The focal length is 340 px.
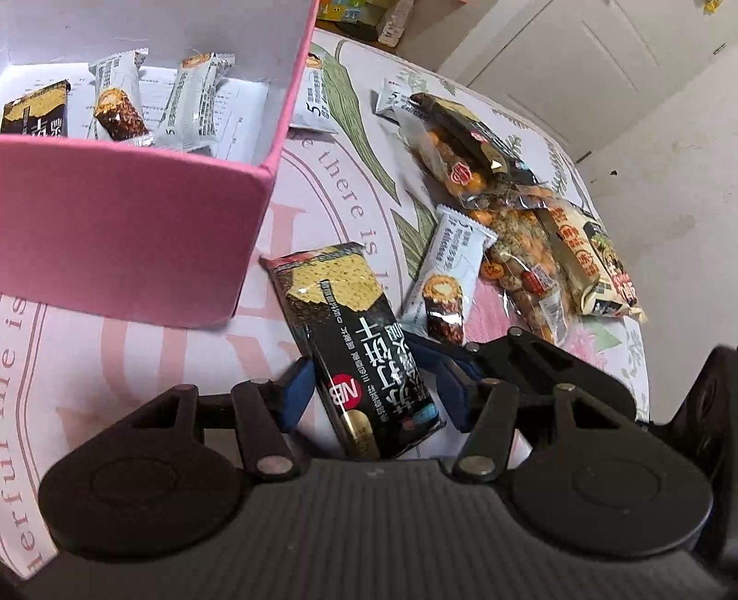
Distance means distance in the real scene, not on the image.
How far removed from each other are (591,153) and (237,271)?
1970mm

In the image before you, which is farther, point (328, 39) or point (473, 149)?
point (328, 39)

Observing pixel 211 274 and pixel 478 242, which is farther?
pixel 478 242

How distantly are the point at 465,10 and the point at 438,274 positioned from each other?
1330mm

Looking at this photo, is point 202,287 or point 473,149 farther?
point 473,149

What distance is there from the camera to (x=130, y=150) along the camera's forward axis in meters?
0.052

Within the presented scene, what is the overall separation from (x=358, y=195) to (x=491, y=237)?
0.331 ft

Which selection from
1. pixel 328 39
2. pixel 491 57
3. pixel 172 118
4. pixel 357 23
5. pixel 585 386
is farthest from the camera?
pixel 357 23

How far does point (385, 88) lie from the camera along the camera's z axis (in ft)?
0.929

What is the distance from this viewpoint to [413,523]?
45 mm

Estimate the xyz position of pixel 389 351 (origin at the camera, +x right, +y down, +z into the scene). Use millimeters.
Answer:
(8, 33, 171)

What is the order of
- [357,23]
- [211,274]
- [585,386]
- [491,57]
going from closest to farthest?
[211,274] → [585,386] → [491,57] → [357,23]

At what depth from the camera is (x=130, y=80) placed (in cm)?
14.8

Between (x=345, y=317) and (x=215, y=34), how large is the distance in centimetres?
22.7

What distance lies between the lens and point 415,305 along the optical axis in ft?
0.661

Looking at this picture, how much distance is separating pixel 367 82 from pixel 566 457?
1.151 ft

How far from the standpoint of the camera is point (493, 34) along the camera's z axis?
952 mm

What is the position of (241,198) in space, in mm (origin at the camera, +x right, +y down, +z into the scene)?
(-29, -19, 70)

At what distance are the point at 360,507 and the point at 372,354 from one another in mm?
120

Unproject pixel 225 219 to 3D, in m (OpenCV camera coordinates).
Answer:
(-0.035, -0.016, 0.076)

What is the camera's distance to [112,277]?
9.5cm

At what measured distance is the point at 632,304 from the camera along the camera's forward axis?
311 millimetres

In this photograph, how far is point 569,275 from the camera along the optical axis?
0.931 feet
